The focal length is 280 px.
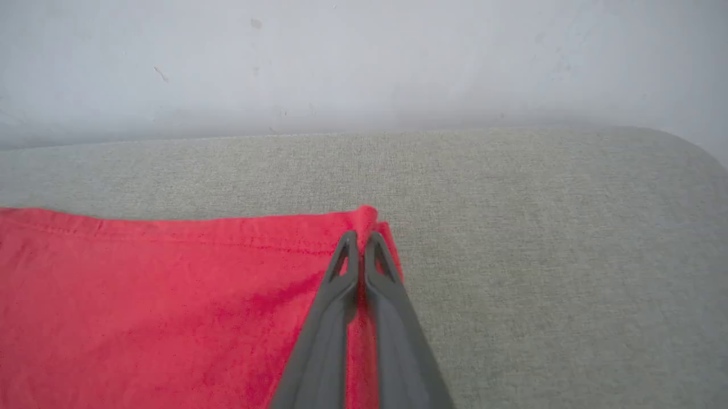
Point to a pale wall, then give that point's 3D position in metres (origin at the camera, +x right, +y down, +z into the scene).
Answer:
(364,62), at (0.003, -0.142, 0.280)

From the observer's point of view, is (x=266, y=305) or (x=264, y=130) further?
(x=264, y=130)

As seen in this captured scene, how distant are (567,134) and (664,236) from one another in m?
0.11

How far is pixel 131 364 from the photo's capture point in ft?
0.50

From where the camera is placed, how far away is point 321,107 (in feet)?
1.10

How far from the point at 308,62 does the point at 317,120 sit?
0.269 ft

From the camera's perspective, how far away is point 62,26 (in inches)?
9.60

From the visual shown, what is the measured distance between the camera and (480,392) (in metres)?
0.15

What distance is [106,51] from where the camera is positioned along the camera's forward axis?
0.27 metres

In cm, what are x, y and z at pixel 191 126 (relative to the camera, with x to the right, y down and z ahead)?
(-22.5, -10.2, 36.7)

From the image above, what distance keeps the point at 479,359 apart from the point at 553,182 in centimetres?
15.7

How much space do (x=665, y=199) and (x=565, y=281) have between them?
13.7 centimetres

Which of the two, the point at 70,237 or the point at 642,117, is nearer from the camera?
the point at 70,237

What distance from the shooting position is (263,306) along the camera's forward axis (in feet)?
0.56

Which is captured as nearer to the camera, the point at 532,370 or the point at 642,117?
the point at 532,370

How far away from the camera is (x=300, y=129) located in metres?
0.37

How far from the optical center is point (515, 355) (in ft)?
0.53

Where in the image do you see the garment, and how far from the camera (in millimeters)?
(170, 296), 176 millimeters

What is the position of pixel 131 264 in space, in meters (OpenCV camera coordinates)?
(-0.161, 0.043, 0.191)
